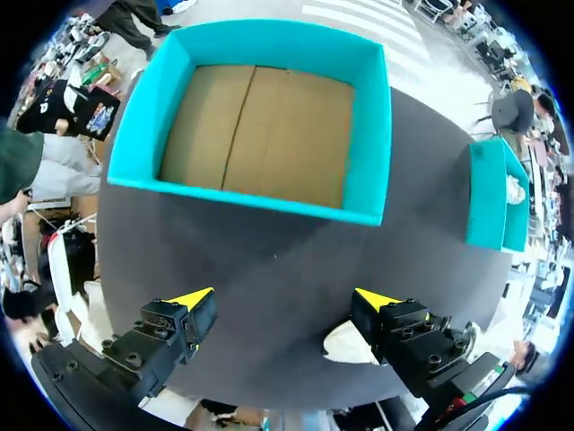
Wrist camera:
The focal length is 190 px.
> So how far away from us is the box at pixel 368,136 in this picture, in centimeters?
24.1 cm
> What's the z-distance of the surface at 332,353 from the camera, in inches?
11.7 in
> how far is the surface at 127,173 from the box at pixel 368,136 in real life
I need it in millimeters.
376 mm
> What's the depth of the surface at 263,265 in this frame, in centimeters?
33.7 cm
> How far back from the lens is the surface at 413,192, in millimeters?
335 mm
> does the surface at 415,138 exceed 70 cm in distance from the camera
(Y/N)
N
